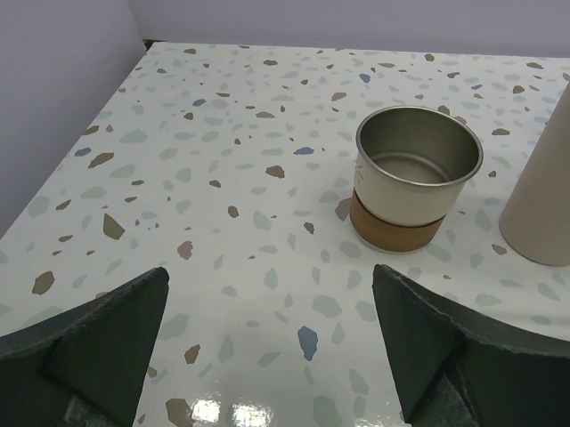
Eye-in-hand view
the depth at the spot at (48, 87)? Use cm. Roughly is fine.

35cm.

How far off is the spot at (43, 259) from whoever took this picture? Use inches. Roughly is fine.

10in.

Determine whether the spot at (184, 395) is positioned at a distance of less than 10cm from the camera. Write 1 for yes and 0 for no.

0

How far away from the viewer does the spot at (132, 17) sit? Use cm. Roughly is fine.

49cm.

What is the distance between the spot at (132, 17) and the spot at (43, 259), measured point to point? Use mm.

390mm.

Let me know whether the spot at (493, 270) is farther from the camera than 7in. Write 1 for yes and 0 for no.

1

